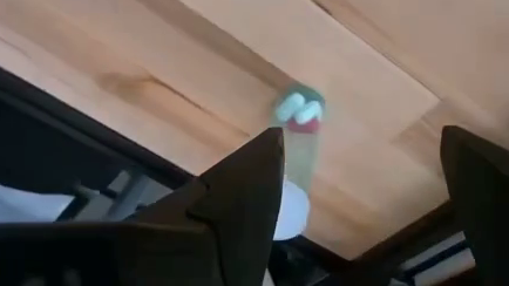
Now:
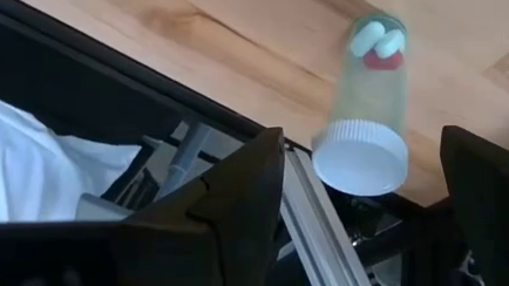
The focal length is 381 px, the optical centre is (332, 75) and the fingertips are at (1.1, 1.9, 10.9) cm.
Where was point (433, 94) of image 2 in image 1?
[347, 157]
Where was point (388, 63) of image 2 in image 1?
[307, 128]
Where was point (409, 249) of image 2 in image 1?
out of view
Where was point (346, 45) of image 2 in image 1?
[273, 111]
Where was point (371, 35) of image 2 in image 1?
[293, 104]
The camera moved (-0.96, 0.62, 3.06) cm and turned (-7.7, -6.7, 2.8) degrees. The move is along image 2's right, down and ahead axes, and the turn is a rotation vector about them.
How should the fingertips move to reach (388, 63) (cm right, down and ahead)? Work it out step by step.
Match in image 1: (307, 128)
Lens distortion: small
Corrected for the turn = (307, 128) rotated by (7.7, 6.7, -2.8) degrees = (353, 76)
Disparity in x = 353 - 388 = -35 px
Pixels from centre = 353 - 332 = 21 px
Depth = (focal length * move right - pixels from centre * move ahead) / disparity = (381 * (-0.96) - 21 * 3.06) / (-35) = (-365.76 - 64.26) / (-35) = -430.02 / (-35) = 12.3 cm
Right of the camera = (x - centre x) * depth / focal length = (388 - 332) * 12.3 / 381 = 1.8 cm
Down from the camera = (y - centre y) * depth / focal length = (63 - 75) * 12.3 / 381 = -0.4 cm
Offset = (right, down, depth) - fingertips = (1.8, -0.4, 12.3) - (1.1, 1.9, 10.9) = (0.7, -2.3, 1.4) cm
Would closing now pinch that exact spot? no
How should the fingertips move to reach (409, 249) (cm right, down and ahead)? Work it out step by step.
Match in image 1: out of view, so can't triangulate
Estimated depth: about 23.5 cm
Right of the camera = (x - centre x) * depth / focal length = (409 - 332) * 23.5 / 381 = 4.7 cm
Down from the camera = (y - centre y) * depth / focal length = (249 - 75) * 23.5 / 381 = 10.7 cm
Offset = (right, down, depth) - fingertips = (4.7, 10.7, 23.5) - (1.1, 1.9, 10.9) = (3.6, 8.8, 12.6) cm
Would closing now pinch that exact spot? no
